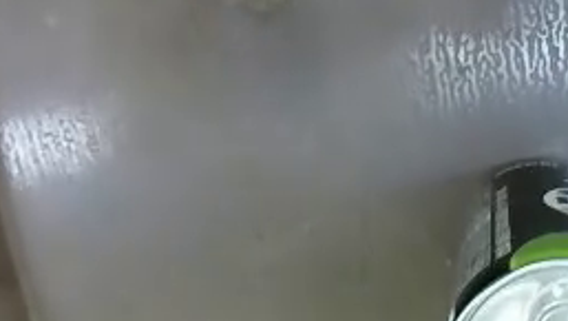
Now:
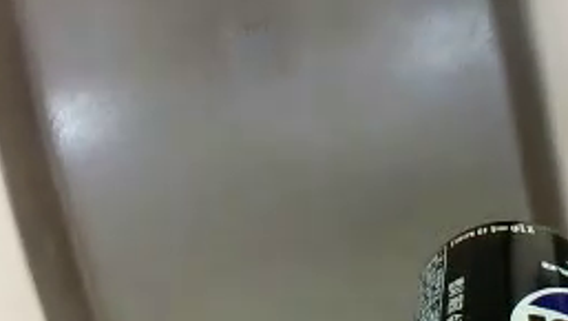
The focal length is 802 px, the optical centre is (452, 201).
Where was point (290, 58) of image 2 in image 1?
[317, 60]
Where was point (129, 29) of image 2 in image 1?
[101, 19]
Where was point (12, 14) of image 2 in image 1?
out of view
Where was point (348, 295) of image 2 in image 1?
out of view
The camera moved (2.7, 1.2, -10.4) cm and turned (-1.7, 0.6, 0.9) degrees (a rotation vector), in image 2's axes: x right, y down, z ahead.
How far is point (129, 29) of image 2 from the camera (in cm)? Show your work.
In image 1: (101, 19)
Lens distortion: too large to triangulate
Depth ≈ 38.4 cm
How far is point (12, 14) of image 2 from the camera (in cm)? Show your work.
In image 1: out of view, so can't triangulate
Depth ≈ 38.6 cm
